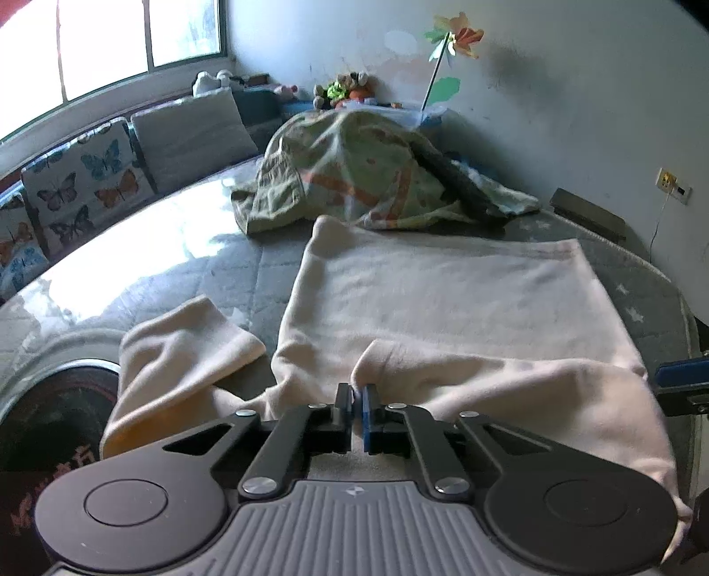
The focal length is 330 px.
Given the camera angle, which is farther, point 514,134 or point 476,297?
point 514,134

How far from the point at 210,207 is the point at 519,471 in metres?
0.44

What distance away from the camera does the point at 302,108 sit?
5.638 feet

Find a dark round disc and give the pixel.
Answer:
[53, 421]

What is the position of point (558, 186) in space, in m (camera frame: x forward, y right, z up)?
(1.232, 0.933, 0.573)

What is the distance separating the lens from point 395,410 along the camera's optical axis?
0.11 m

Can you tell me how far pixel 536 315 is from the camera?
236 millimetres

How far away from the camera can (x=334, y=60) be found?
5.172 ft

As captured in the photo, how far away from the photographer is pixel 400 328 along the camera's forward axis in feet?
0.74

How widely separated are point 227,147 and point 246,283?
167.5 cm

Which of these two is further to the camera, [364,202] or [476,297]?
[364,202]

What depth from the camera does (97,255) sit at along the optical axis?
0.33 meters

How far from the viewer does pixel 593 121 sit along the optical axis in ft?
3.10

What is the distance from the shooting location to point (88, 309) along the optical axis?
25.5 cm

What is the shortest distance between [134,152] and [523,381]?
1.82 metres

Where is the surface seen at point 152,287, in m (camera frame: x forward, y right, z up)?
(0.277, -0.199, 0.023)

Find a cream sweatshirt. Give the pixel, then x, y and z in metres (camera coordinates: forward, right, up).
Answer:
(443, 301), at (0.247, 0.067, 0.007)

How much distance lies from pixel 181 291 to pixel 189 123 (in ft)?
5.41

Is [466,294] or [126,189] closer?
[466,294]
